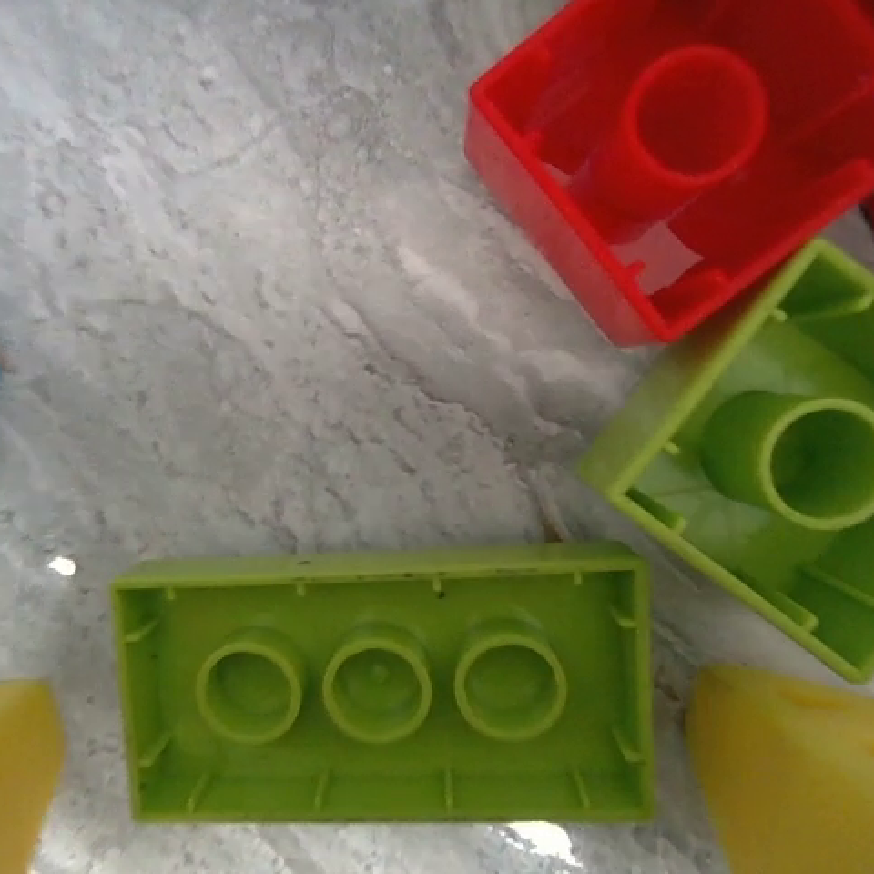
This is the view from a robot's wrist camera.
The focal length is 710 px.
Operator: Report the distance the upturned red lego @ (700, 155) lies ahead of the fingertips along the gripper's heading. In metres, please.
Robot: 0.007
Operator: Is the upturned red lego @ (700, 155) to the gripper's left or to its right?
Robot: right
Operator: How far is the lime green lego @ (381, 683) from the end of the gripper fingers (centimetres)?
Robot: 0.5
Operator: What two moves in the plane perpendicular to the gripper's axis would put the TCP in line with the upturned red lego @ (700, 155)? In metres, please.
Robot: right 0.033 and up 0.067
